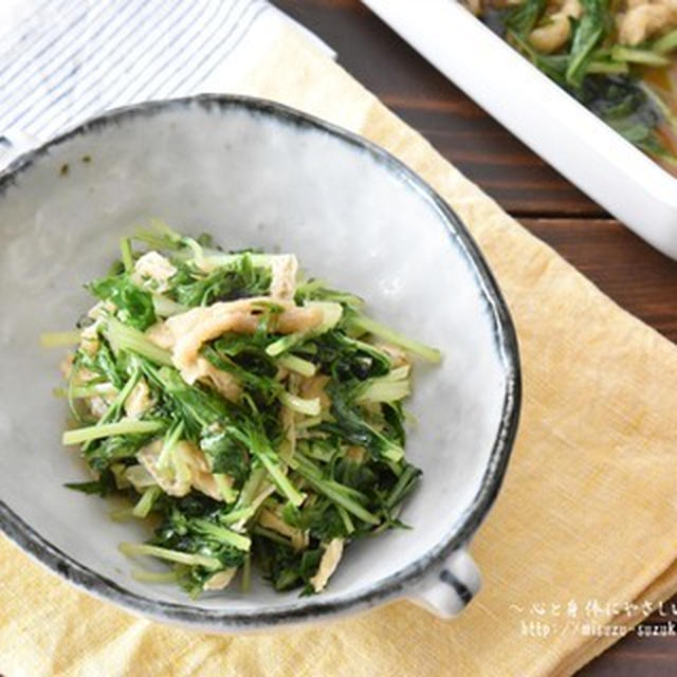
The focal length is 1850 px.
Can I get the width of the food on white plate at (239,412)? In cm, please.
=> 10 cm
How far is it from the green stem at (169,554) over to the green leaf at (126,300)? In cm, please.
=> 7 cm
Need the green stem at (169,554)'s length. In cm, please.
=> 3 cm
